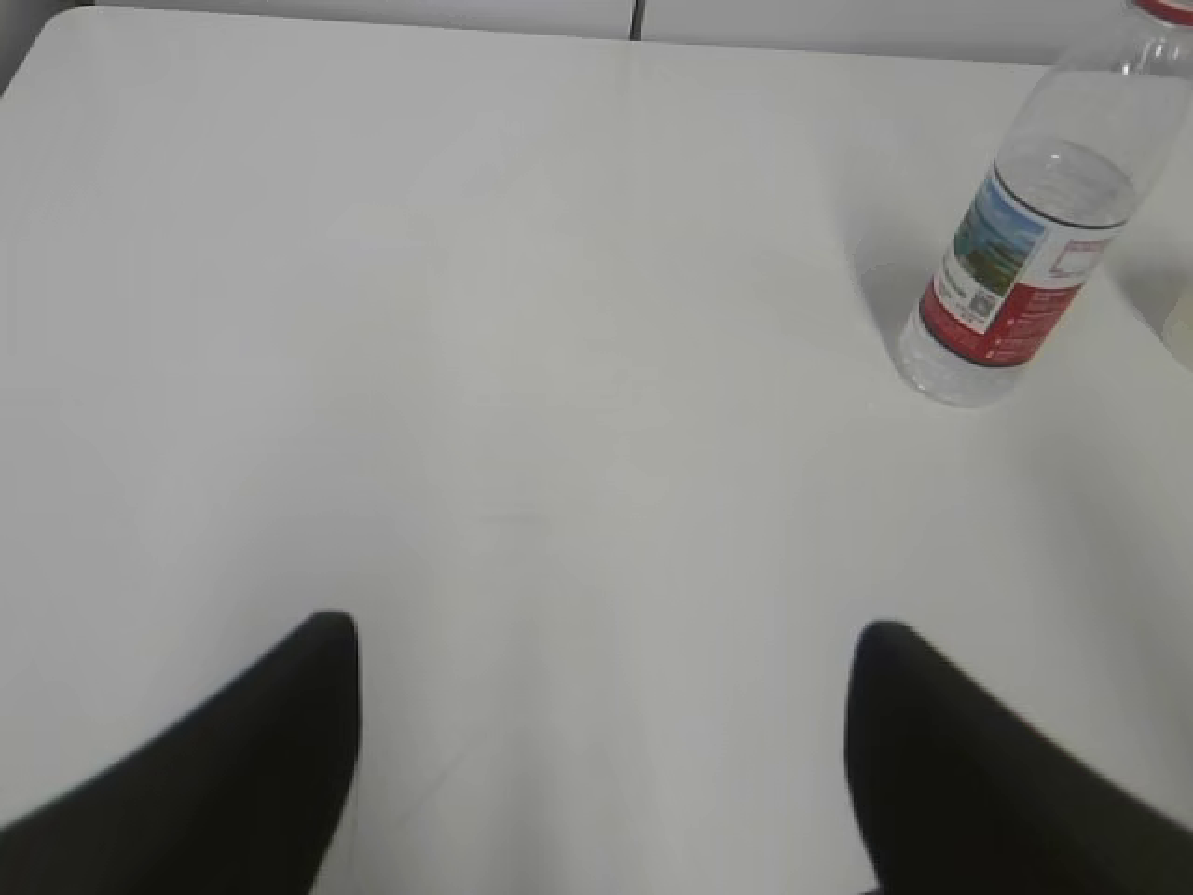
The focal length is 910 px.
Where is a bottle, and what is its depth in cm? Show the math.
Position in the image: (1083, 153)
Edge pixels: (996, 159), (1118, 232)
Size in pixels = √((1118 - 996)² + (232 - 159)²) = 142 px
Real size ≈ 5.6 cm
Distance from the camera = focal length × real size / size in pixels = 910 × 5.6 / 142 = 35.9 cm
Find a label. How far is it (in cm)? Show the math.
Position in the image: (1016, 261)
Edge pixels: (953, 243), (1068, 304)
Size in pixels = √((1068 - 953)² + (304 - 243)²) = 130 px
Real size ≈ 5.6 cm
Distance from the camera = focal length × real size / size in pixels = 910 × 5.6 / 130 = 39.2 cm
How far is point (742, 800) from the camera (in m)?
0.339
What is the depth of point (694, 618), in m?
0.386
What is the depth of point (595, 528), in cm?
41.0
